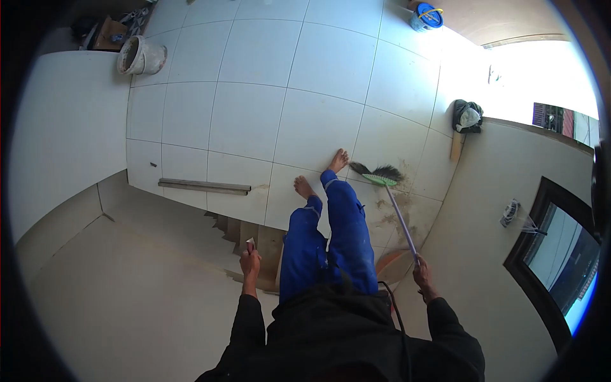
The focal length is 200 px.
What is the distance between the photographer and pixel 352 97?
1118mm

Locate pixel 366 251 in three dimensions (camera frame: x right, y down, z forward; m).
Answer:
(0.179, 0.192, 0.571)

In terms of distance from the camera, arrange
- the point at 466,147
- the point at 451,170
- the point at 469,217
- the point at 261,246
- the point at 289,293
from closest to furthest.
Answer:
the point at 289,293 → the point at 469,217 → the point at 466,147 → the point at 451,170 → the point at 261,246

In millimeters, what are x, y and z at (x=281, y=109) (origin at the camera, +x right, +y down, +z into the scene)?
(-180, -515, 1186)

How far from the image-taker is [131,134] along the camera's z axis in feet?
4.295

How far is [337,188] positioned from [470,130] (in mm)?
1171

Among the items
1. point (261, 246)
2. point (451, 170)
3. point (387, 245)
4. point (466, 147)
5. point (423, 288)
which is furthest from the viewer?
point (261, 246)

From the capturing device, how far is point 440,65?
1003 mm

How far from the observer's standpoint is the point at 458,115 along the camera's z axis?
1.070 m

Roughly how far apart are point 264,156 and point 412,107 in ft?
3.554

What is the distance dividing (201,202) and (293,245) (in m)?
1.151

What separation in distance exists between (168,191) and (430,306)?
77.43 inches

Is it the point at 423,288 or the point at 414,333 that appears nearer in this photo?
the point at 423,288

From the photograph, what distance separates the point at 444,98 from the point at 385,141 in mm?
618

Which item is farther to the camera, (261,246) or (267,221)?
(261,246)

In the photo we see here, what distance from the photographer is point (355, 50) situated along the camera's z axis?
1024 mm

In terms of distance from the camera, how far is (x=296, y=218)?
86.4 cm

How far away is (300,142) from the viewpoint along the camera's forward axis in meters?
1.233

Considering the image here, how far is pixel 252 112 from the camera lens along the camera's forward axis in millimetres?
1204

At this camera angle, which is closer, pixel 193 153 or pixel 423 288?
pixel 423 288

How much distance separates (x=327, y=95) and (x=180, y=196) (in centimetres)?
146.1

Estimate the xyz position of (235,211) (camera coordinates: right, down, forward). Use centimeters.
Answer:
(-57.2, 17.3, 144.8)

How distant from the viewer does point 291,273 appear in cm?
55.7
